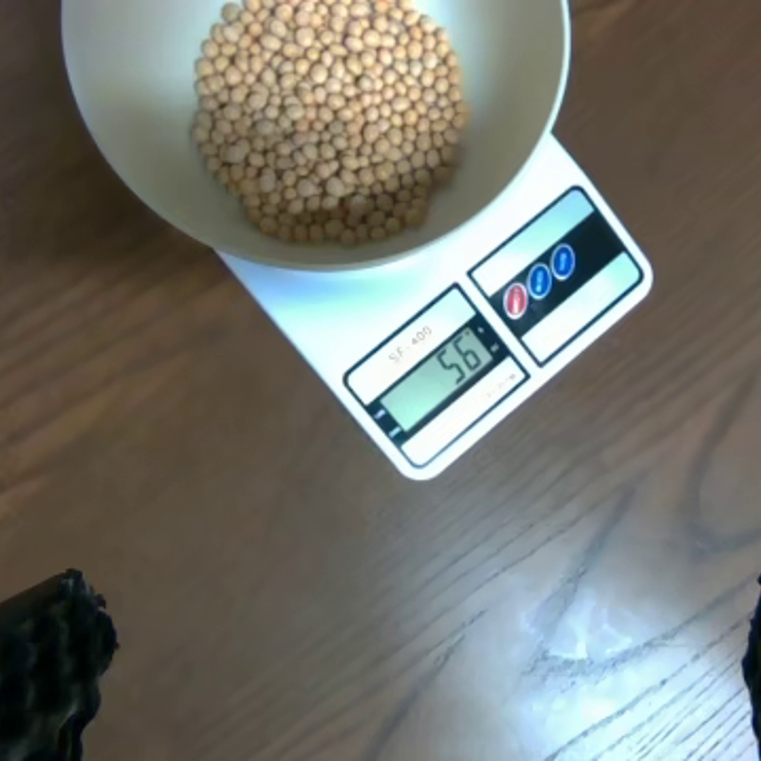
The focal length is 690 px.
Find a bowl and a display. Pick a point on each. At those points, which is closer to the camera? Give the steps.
Bowl: at (130, 39), depth ≈ 24.8 cm
Display: at (459, 360), depth ≈ 31.1 cm
Compare the depths: 24.8 < 31.1
Closer to the camera: bowl
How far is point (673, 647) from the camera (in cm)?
32.8
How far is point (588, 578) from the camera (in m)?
0.326
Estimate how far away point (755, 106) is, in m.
0.348
